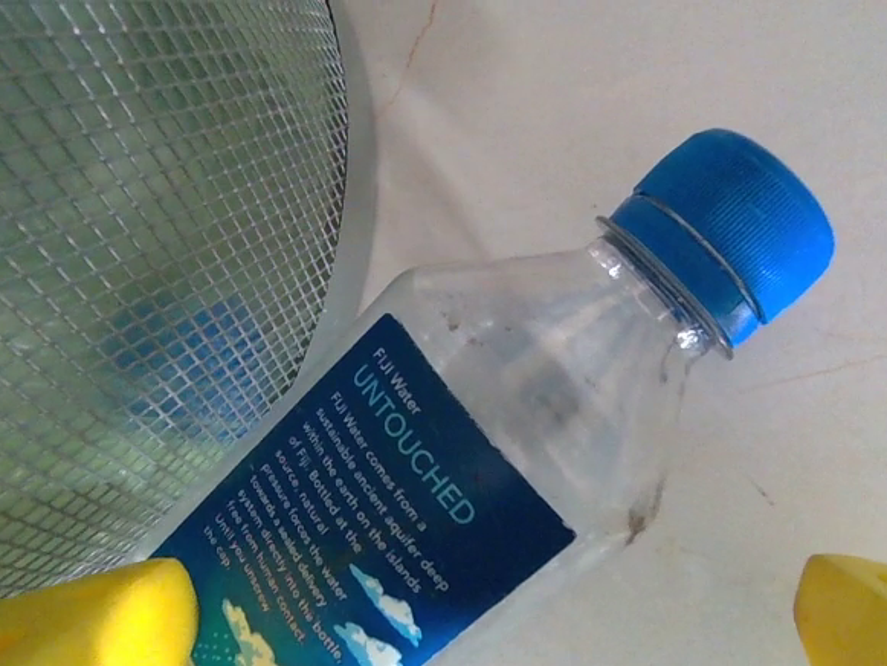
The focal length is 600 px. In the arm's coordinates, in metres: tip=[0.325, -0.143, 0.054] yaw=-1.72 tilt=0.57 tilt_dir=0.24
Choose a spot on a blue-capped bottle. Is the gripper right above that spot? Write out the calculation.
Blue-capped bottle: at (470, 451)
Where the gripper would land: (493, 589)
Error right in the picture ≈ 0.003 m
Error up in the picture ≈ 0.023 m
Picture right, in the arm's axes = (cos(yaw), sin(yaw)) = (cos(-1.72), sin(-1.72)) = (-0.149, -0.989)
Picture up, in the arm's axes = (-sin(yaw), cos(yaw)) = (0.989, -0.149)
Move = error right * picture right + error up * picture up = 0.003 * (-0.149, -0.989) + 0.023 * (0.989, -0.149) = (0.022, -0.006) m
Target = tip + move = (0.325, -0.143) + (0.022, -0.006) = (0.347, -0.149) m
Length of the move = sqrt(0.022^2 + (-0.006)^2) = 0.023 m
Lined up (within 0.02 m)? 0.023 >= 0.02, so no
